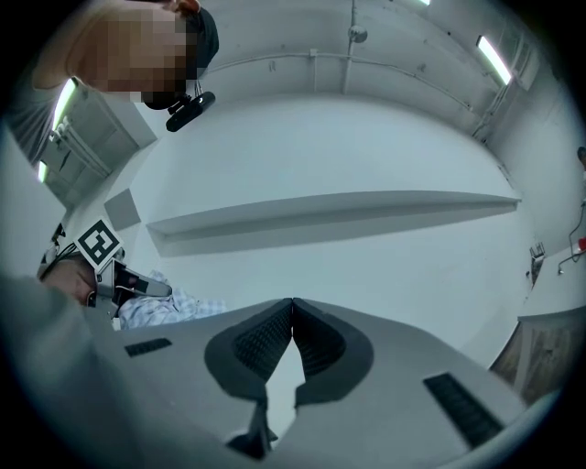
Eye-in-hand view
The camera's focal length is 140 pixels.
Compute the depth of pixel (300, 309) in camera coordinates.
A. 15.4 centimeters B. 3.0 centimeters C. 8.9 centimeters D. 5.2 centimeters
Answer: C.
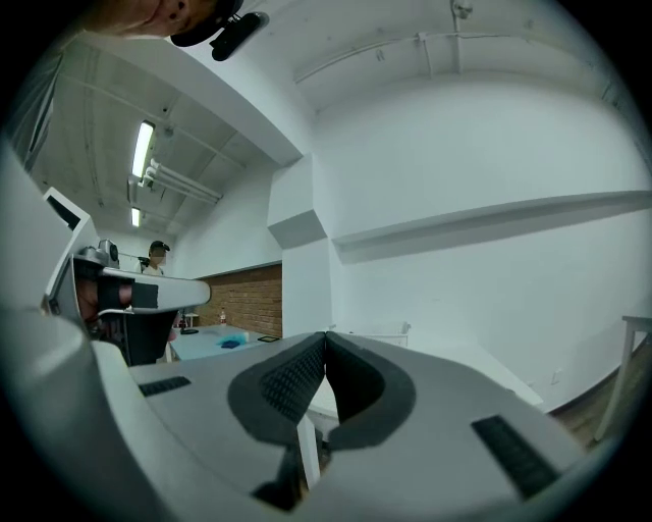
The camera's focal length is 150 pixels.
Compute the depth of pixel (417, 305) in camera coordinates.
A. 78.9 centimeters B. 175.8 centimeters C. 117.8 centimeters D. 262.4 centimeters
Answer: A.
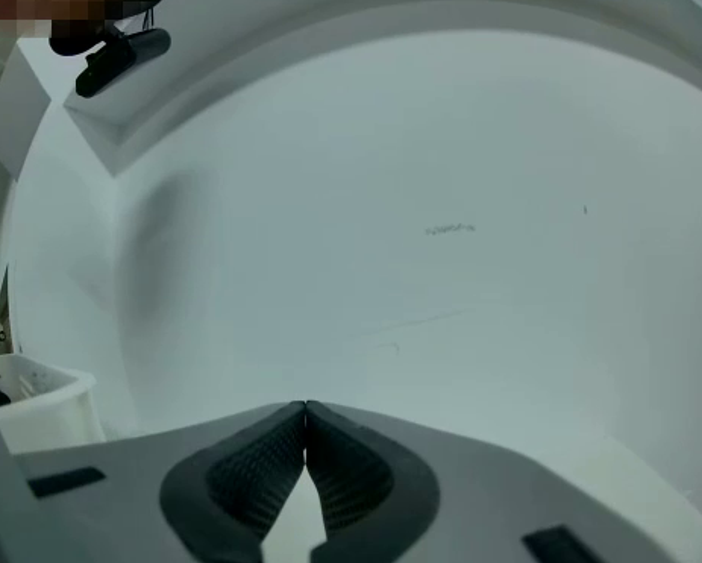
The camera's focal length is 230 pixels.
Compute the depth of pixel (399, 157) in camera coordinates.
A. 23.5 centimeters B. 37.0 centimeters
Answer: A.
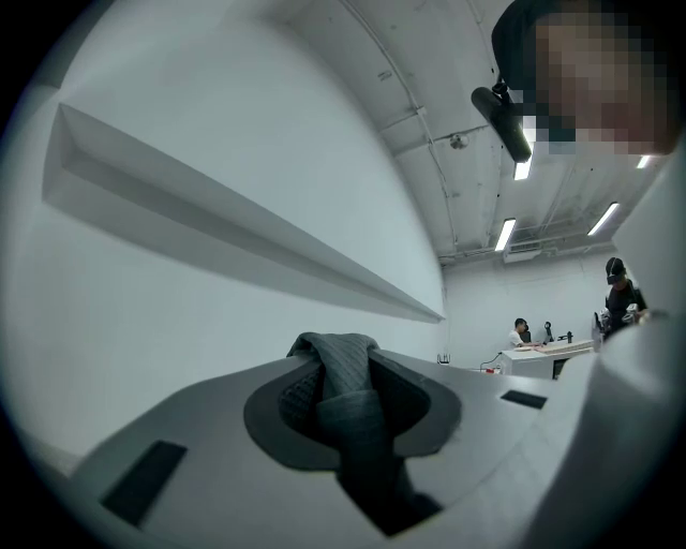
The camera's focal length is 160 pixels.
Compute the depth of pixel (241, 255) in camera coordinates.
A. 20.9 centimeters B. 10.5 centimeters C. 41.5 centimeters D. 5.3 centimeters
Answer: C.
